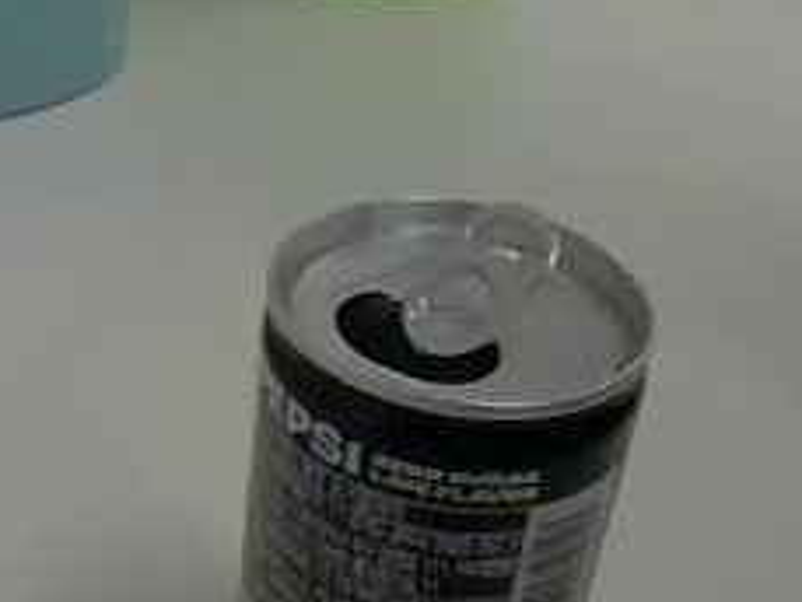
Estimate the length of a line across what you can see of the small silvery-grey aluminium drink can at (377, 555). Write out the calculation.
Real span: about 4.9 cm
Endpoints: (246, 543), (591, 576)
Span in pixels = sqrt((591 - 246)^2 + (576 - 543)^2) = 347 px
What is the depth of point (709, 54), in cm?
56.0
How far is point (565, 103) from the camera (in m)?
0.506
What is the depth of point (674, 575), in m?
0.290
